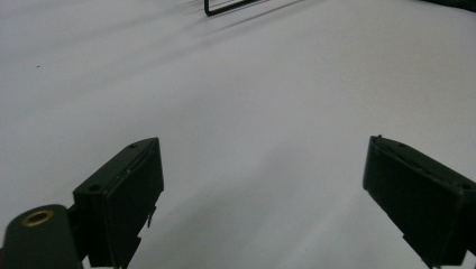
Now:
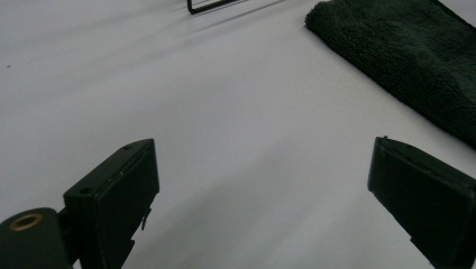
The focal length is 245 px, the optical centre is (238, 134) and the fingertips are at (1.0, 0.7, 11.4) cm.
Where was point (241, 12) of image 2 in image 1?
[258, 13]
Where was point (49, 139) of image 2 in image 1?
[70, 138]
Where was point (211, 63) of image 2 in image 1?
[229, 62]
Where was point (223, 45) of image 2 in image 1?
[241, 45]
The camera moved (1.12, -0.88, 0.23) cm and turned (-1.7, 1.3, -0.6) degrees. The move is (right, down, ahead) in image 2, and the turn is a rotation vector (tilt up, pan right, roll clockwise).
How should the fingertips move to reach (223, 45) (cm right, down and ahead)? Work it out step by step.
Same point in image 1: (241, 45)
Lens distortion: small
Without the rotation = (241, 45) rotated by (1.7, -1.3, 0.6) degrees = (236, 37)
Disparity in x = 236 - 223 = 13 px
Pixels from centre = 236 - 238 = -2 px
Depth = (focal length * move right - pixels from centre * move ahead) / disparity = (245 * 1.12 - (-2) * 0.23) / 13 = (274.4 - (-0.46)) / 13 = 274.86 / 13 = 21.1 cm
Right of the camera ~ -1.2 cm
Down from the camera ~ -7.8 cm
Offset = (right, down, depth) - fingertips = (-1.2, -7.8, 21.1) - (1.0, 0.7, 11.4) = (-2.2, -8.5, 9.7) cm
Would closing now pinch that exact spot? no
